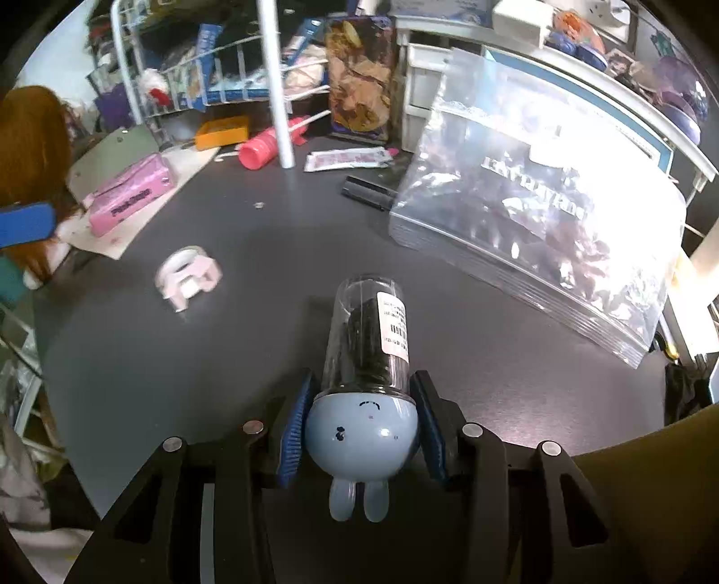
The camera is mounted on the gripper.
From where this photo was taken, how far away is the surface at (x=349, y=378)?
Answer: Around 3.7 in.
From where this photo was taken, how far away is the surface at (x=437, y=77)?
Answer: Around 7.0 in.
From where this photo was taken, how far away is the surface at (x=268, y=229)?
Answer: Around 7.6 in.
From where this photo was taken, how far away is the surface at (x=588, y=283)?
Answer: Around 5.3 in.
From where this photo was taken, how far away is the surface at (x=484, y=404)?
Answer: Around 4.8 in.
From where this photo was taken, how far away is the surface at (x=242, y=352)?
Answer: Around 5.5 in.
